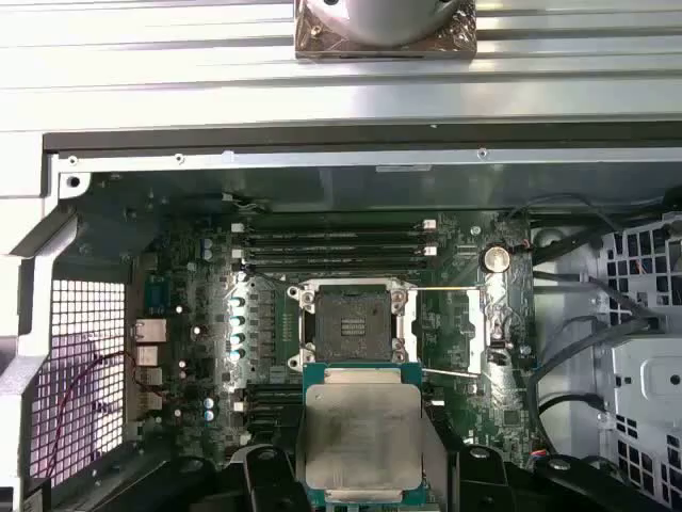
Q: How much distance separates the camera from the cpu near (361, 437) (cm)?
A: ~15.9 cm.
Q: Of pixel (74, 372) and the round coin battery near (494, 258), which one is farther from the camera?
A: The round coin battery near (494, 258).
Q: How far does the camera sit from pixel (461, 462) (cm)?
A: ~10.8 cm.
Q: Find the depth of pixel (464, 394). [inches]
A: ~12.9 in.
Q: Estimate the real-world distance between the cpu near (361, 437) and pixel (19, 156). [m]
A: ~0.199 m.
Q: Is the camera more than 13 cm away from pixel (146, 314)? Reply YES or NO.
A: YES.
